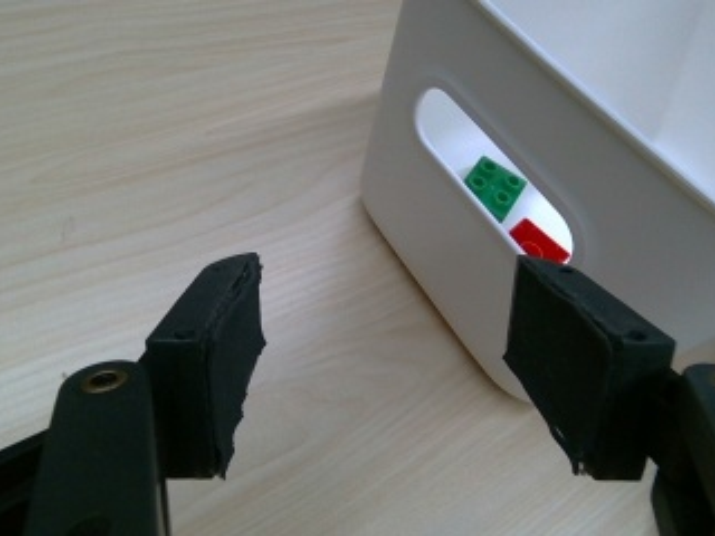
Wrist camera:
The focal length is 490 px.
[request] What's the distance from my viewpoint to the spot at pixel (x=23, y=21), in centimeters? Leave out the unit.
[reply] 32.2
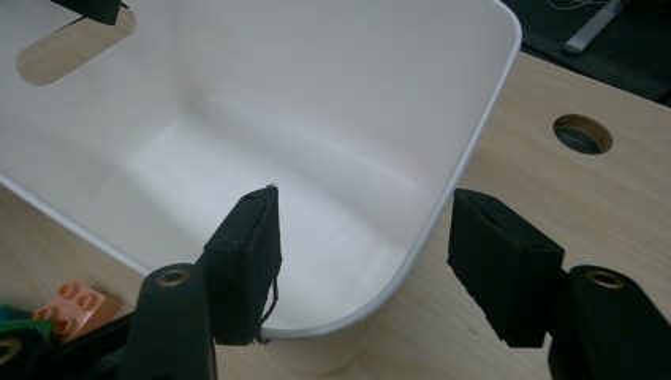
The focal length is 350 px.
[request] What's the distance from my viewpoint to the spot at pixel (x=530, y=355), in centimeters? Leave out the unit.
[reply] 21.0
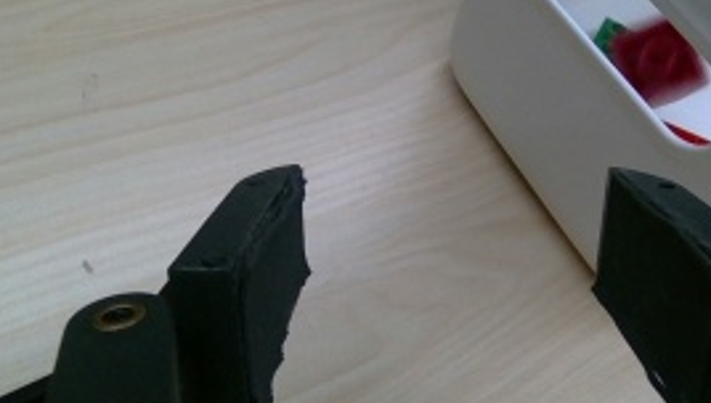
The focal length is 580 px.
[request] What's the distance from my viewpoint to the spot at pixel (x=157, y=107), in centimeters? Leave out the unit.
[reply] 24.8
